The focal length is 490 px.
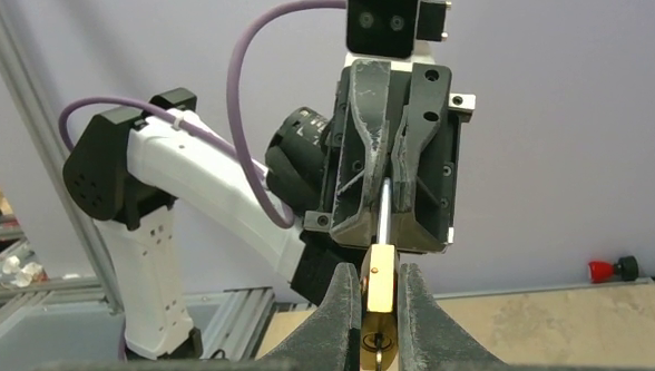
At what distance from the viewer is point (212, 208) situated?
16.29 inches

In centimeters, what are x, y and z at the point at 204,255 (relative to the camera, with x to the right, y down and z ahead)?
(-22.8, 13.3, 93.4)

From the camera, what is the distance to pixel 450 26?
2.274ft

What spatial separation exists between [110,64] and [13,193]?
36.7 cm

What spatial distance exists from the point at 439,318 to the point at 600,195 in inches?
30.60

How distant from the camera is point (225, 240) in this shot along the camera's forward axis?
35.90 inches

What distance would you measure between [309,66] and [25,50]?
0.449 meters

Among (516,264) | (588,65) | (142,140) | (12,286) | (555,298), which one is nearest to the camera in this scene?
(142,140)

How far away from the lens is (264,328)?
0.850m

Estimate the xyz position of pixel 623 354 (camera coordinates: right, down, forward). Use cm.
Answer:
(40.3, 23.0, 59.9)

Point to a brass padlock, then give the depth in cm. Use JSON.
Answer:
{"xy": [382, 300], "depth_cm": 11.0}

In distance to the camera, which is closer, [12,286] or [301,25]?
[301,25]

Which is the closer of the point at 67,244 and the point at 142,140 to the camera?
the point at 142,140

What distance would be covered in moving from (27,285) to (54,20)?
2.383 ft

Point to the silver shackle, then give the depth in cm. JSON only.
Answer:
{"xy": [385, 208], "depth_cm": 16.6}

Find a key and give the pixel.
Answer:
(378, 351)

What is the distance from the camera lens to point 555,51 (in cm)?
67.7

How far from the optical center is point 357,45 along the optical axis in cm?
29.6

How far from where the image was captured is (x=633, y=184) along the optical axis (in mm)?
729

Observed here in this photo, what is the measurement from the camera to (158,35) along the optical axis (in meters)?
0.777
